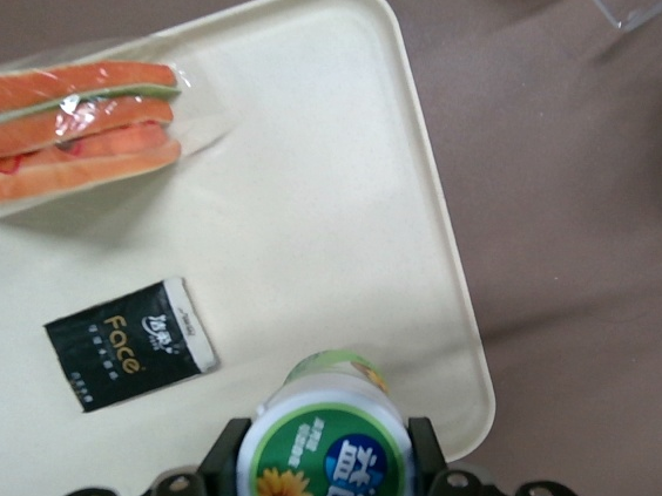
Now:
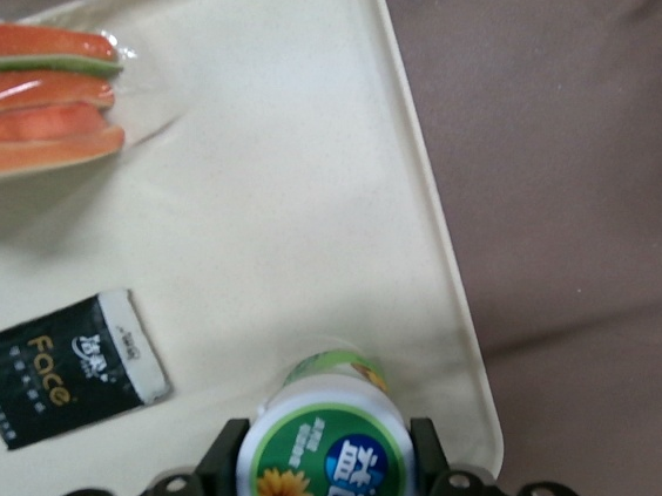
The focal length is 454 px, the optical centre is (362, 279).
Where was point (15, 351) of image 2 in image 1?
[94, 328]
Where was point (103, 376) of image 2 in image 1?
[168, 349]
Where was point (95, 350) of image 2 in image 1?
[162, 327]
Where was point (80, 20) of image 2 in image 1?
[147, 52]
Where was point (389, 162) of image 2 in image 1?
[403, 173]
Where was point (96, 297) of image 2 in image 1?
[162, 283]
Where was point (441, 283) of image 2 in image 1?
[446, 272]
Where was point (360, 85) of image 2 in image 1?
[381, 109]
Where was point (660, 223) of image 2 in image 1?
[620, 224]
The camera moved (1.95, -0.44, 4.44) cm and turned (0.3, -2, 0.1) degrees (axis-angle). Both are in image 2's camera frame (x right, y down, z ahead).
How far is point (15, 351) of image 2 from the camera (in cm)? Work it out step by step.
Same point in image 1: (94, 328)
Lens distortion: small
Without the rotation = (94, 328) rotated by (-0.3, 2, -0.1) degrees = (115, 330)
Disparity in x = 115 − 15 = 100 px
Pixels from centre = 115 − 362 = -247 px
Depth = (focal length × move right − pixels from centre × move ahead) ÷ disparity = (454 × 1.95 − (-247) × 4.44) ÷ 100 = (885.3 − (-1096.68)) ÷ 100 = 1981.98 ÷ 100 = 19.8 cm
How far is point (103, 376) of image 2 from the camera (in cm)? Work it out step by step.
Same point in image 1: (168, 349)
Lens distortion: small
Without the rotation = (168, 349) rotated by (-0.3, 2, -0.1) degrees = (186, 351)
Disparity in x = 186 − 103 = 83 px
Pixels from centre = 186 − 362 = -176 px
Depth = (focal length × move right − pixels from centre × move ahead) ÷ disparity = (454 × 1.95 − (-176) × 4.44) ÷ 83 = (885.3 − (-781.44)) ÷ 83 = 1666.74 ÷ 83 = 20.1 cm
